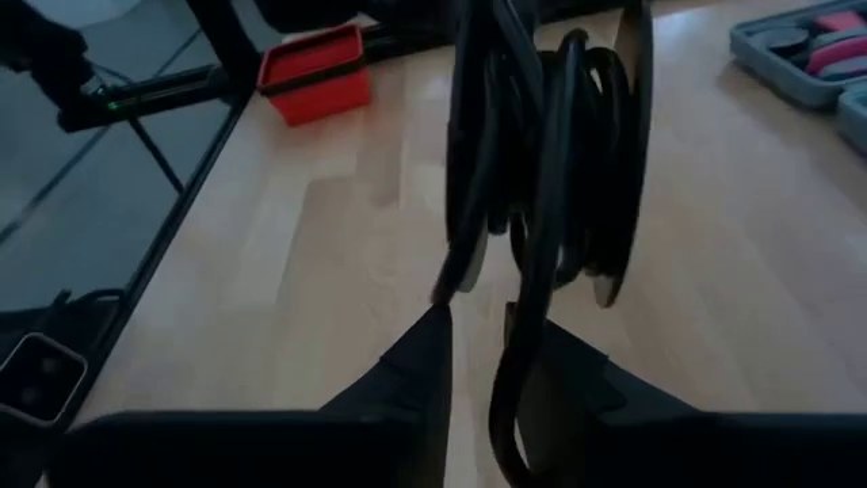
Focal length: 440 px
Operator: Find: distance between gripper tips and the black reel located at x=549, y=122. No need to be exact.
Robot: 5 centimeters
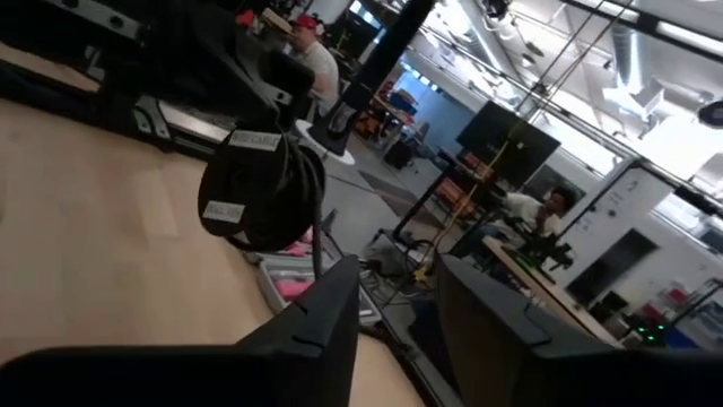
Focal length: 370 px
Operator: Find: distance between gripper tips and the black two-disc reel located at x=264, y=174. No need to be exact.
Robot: 10 centimeters
